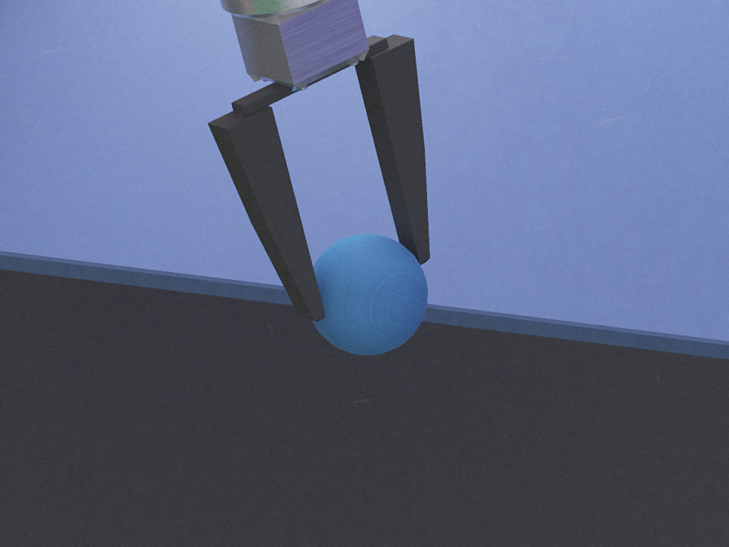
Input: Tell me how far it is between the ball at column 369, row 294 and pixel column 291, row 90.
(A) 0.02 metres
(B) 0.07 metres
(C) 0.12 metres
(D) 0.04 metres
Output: C
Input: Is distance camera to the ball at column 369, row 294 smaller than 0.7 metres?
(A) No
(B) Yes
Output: A
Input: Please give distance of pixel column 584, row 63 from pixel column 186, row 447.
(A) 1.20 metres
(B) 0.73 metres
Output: B
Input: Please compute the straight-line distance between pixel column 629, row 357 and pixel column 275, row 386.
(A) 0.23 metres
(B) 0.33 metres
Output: B
